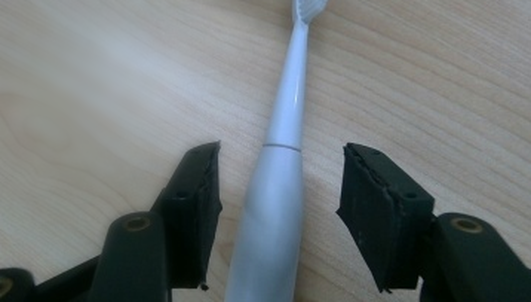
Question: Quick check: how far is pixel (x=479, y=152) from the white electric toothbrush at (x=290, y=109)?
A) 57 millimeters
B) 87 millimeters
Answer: B

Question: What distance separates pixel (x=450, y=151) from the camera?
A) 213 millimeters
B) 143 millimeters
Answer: B

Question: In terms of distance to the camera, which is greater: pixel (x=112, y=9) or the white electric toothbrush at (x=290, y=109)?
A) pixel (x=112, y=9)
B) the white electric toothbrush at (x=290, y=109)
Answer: A

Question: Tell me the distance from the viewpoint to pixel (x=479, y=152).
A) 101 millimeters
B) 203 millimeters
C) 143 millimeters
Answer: C

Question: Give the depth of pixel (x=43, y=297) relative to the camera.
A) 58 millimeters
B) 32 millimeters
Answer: A

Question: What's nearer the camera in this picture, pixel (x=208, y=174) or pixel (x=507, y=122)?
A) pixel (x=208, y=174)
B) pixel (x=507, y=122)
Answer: A

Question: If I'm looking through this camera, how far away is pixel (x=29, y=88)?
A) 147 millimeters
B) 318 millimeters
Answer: A

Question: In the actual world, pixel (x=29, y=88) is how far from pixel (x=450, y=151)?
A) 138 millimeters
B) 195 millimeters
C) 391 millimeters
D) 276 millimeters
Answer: B

